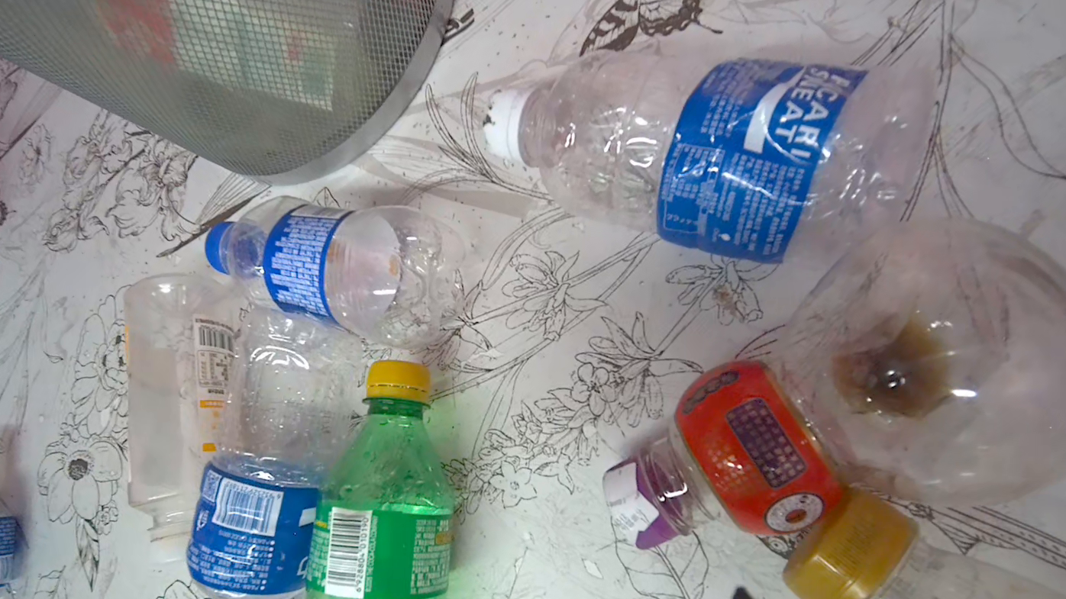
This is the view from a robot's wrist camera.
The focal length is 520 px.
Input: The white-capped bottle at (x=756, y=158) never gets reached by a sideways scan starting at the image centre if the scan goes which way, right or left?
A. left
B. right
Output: A.
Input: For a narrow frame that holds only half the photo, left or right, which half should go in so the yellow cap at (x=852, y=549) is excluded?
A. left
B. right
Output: A.
